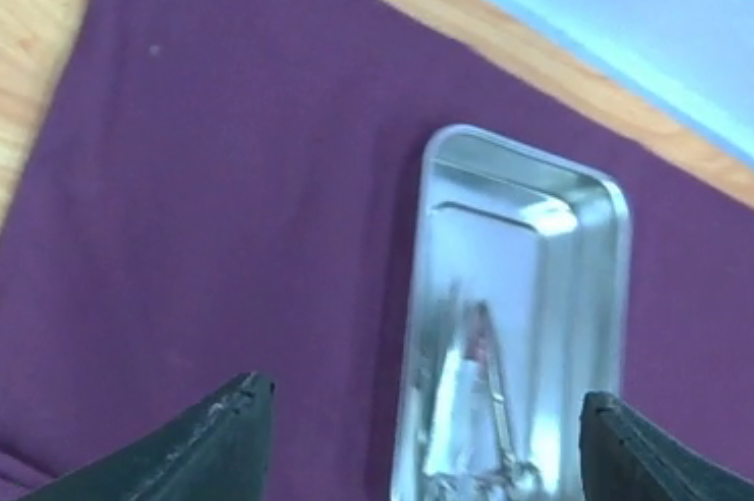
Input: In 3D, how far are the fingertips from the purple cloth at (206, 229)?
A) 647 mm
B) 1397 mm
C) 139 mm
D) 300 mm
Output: D
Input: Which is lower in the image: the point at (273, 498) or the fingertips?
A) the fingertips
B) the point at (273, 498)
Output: B
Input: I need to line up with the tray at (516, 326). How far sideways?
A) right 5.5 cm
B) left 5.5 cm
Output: A
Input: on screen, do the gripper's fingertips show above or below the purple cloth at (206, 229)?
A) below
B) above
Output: A
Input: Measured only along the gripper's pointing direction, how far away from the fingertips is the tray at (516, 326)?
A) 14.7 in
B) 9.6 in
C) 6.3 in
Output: B
